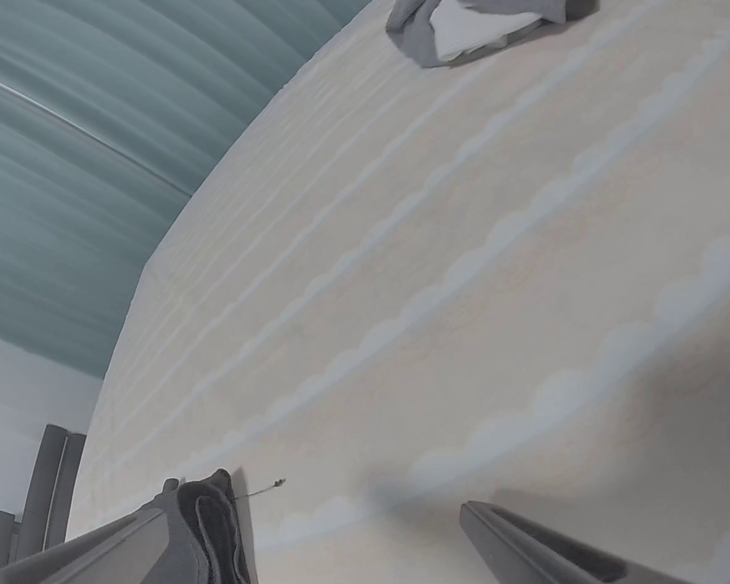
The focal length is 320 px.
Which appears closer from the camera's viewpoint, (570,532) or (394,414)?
(570,532)

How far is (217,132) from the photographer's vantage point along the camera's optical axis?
1262mm

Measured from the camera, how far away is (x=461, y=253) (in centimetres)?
16.8

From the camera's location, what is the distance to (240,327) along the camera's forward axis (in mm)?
287

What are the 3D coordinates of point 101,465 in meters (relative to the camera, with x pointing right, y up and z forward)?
(-0.474, -0.303, 0.407)

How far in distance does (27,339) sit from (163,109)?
178.6 centimetres

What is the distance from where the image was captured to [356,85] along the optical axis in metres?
0.43

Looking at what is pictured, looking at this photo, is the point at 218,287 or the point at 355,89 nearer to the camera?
the point at 218,287

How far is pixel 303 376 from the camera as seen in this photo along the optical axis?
19.5 centimetres

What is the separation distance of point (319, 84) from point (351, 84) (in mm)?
191

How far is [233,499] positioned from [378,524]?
11.5cm

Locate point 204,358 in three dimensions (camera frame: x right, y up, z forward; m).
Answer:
(-0.168, -0.067, 0.307)

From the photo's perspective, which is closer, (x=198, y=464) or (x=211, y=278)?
(x=198, y=464)

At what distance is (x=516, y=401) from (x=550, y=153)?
13.2 cm

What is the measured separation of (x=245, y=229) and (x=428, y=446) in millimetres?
379

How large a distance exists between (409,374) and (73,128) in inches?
66.05

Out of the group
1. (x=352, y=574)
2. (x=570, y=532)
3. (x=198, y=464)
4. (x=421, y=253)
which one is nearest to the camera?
(x=570, y=532)

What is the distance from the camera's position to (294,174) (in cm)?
39.7

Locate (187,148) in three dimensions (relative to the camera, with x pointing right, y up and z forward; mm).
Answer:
(-744, 659, 1252)

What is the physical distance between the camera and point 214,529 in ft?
0.46

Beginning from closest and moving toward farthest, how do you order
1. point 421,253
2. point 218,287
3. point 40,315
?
1. point 421,253
2. point 218,287
3. point 40,315

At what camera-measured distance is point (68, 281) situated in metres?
1.36

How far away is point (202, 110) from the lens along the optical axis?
1184 millimetres
